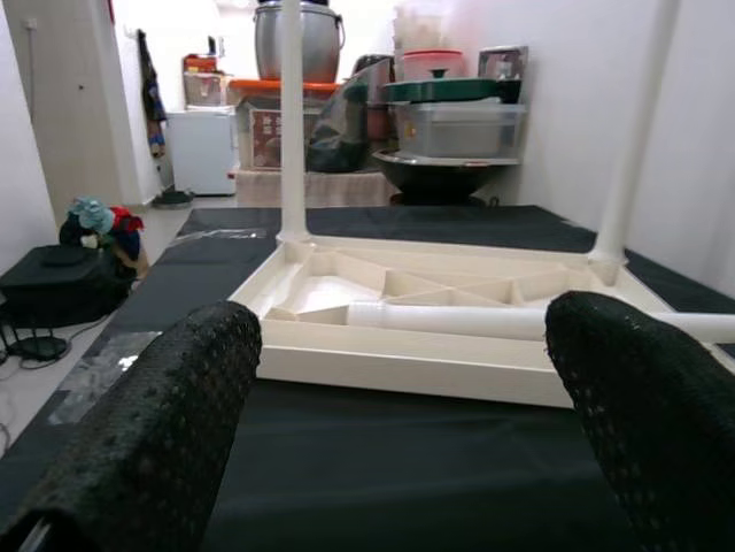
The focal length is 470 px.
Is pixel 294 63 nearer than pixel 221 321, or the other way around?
pixel 221 321

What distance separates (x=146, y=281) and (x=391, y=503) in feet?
1.40

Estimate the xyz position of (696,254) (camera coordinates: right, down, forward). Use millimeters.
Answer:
(461, -28, 660)

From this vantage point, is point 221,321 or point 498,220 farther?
point 498,220

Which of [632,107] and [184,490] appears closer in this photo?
[184,490]

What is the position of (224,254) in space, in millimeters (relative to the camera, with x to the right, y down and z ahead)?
(-206, -28, 656)

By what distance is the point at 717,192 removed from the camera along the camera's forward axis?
2.065 ft

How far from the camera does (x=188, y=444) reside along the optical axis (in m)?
0.07

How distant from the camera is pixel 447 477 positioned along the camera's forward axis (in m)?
0.29

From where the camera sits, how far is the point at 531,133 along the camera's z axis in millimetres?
1046

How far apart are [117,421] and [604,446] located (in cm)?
7.6

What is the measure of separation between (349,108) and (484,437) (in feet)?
3.79

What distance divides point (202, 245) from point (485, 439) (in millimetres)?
523

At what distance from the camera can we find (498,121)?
1059 millimetres

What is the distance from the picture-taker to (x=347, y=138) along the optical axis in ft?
4.32

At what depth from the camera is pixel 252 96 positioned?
1197 millimetres

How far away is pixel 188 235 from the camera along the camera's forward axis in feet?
2.43
